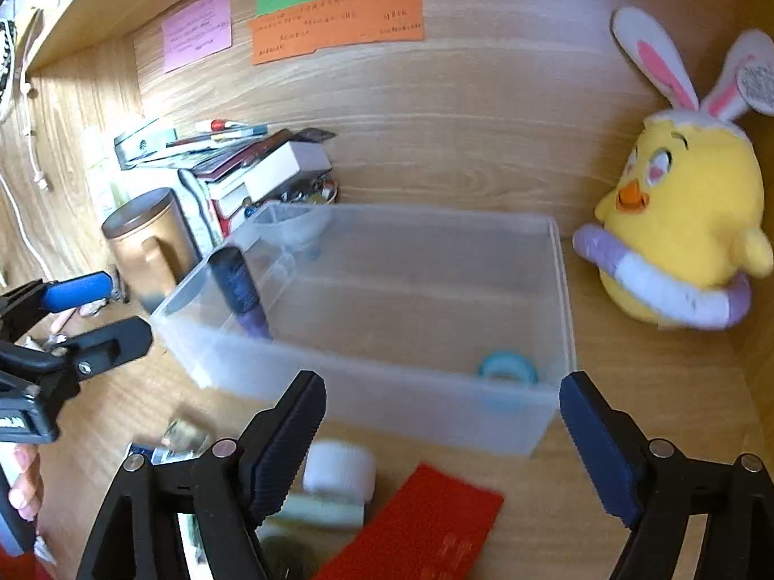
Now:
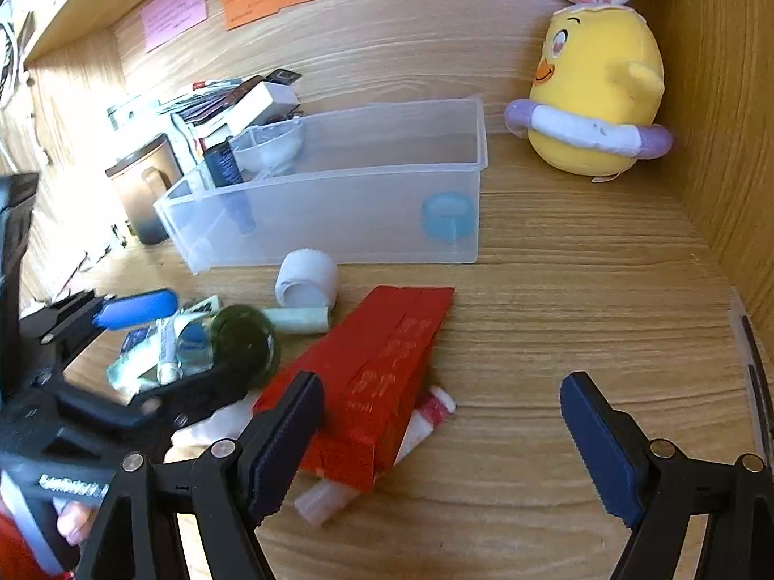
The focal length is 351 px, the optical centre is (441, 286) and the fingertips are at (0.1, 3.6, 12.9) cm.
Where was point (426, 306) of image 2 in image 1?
[470, 518]
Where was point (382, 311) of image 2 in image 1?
[422, 515]
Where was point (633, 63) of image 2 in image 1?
[749, 232]
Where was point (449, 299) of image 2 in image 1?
[495, 512]
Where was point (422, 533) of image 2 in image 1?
out of view
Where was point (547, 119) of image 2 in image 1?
[634, 277]
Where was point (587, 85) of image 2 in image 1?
[684, 235]
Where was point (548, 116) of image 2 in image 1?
[636, 273]
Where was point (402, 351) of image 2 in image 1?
out of view
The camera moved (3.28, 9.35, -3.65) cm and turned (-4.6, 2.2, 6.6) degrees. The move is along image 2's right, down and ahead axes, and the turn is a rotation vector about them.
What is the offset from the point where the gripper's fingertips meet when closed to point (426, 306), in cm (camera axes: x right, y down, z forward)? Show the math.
In image 1: (470, 518)
Lens distortion: too large to triangulate
Depth by eye ~ 19.3 cm
Right of the camera = (x - centre x) * depth / focal length = (426 - 441) * 19.3 / 351 = -0.8 cm
Down from the camera = (y - centre y) * depth / focal length = (306 - 286) * 19.3 / 351 = 1.1 cm
From the fingertips = (right, down, depth) - fingertips = (-0.8, 1.1, 19.3) - (0.1, 3.6, 12.9) = (-0.9, -2.5, 6.4) cm
Between the fingers? no
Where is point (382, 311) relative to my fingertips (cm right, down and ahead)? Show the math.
In image 1: (422, 515)
Lens distortion: too large to triangulate
Depth by eye ~ 18.8 cm
Right of the camera = (x - centre x) * depth / focal length = (382 - 441) * 18.8 / 351 = -3.2 cm
Down from the camera = (y - centre y) * depth / focal length = (311 - 286) * 18.8 / 351 = 1.3 cm
From the fingertips = (right, down, depth) - fingertips = (-3.2, 1.3, 18.8) - (0.1, 3.6, 12.9) = (-3.3, -2.3, 5.9) cm
Between the fingers? no
